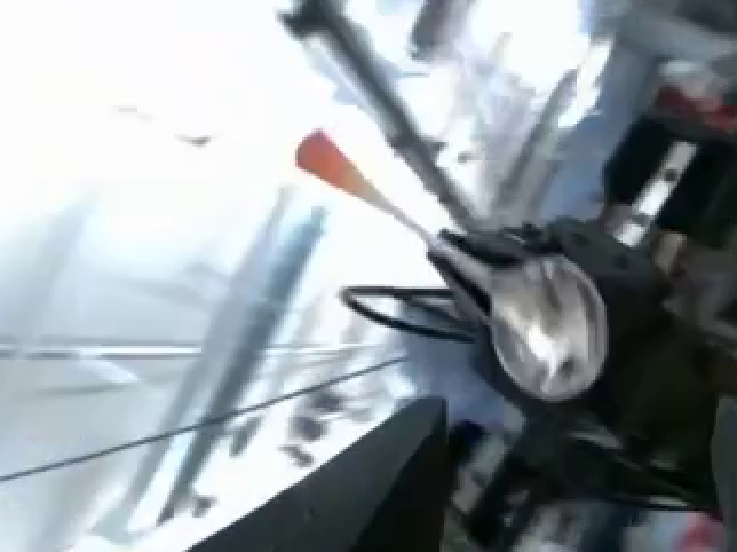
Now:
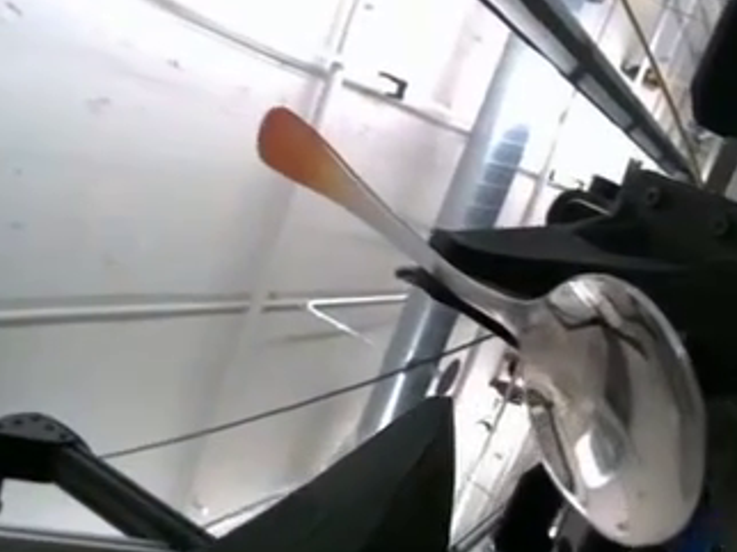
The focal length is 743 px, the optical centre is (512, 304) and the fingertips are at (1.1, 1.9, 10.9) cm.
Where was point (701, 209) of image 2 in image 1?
[605, 246]
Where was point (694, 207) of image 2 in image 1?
[601, 244]
